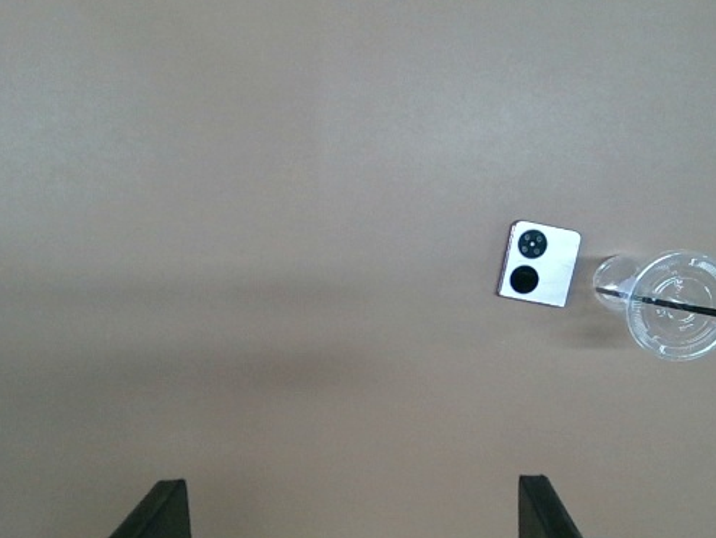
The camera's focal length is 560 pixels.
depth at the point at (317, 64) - 60.3 centimetres.
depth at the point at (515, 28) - 58.3 centimetres.
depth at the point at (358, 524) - 67.1 centimetres.
